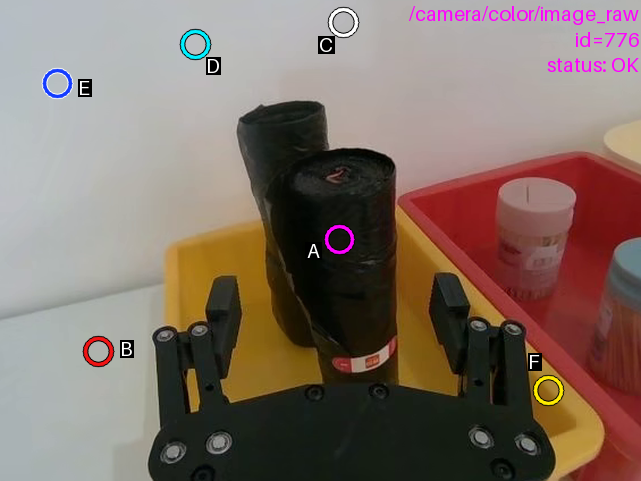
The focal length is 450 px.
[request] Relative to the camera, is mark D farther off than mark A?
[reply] Yes.
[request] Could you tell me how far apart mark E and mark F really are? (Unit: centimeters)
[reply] 37.3 cm.
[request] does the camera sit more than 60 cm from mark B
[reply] No.
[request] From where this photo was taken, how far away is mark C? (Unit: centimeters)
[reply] 33.9 cm.
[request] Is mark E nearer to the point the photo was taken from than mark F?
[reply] No.
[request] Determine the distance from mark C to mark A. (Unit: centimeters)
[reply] 23.1 cm.
